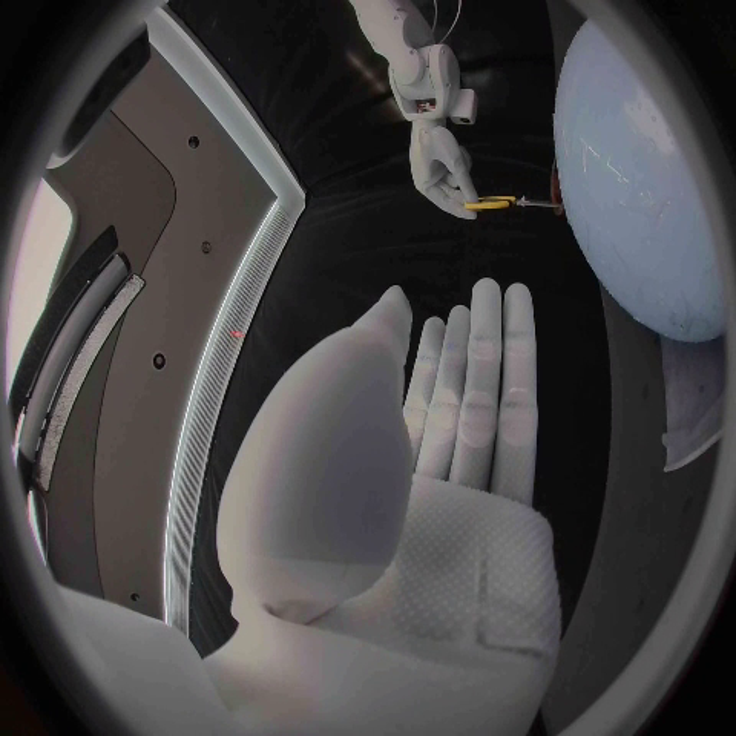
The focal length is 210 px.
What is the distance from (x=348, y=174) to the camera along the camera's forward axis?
119.5 cm

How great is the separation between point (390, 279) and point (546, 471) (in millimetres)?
792

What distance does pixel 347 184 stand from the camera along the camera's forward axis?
1.228 meters

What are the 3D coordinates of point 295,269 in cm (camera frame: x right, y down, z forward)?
(-48.4, -51.4, 122.2)

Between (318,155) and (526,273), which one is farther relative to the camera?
(318,155)

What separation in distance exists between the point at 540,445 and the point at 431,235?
2.538 ft

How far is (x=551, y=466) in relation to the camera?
42.2cm

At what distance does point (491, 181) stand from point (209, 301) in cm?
165.1

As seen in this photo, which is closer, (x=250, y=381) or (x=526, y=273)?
(x=526, y=273)

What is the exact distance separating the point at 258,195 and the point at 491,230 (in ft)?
4.747

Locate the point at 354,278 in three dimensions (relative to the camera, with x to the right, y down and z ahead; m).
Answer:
(-0.075, -0.346, 0.947)

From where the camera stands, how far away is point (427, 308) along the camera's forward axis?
736 mm

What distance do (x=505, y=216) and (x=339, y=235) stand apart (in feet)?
2.869

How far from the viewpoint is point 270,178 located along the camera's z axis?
1.161m

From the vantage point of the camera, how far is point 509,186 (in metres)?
0.705

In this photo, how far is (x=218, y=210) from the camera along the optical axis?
94.6cm

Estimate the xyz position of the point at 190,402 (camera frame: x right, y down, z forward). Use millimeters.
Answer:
(-1112, 165, 995)

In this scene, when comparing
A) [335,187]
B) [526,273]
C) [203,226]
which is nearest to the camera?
[526,273]

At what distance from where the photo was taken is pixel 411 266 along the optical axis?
0.822 metres

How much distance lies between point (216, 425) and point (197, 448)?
0.617 feet

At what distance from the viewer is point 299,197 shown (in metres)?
1.403

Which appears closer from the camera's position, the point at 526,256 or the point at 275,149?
the point at 526,256

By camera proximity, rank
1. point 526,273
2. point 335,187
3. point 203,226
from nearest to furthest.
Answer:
point 526,273
point 203,226
point 335,187
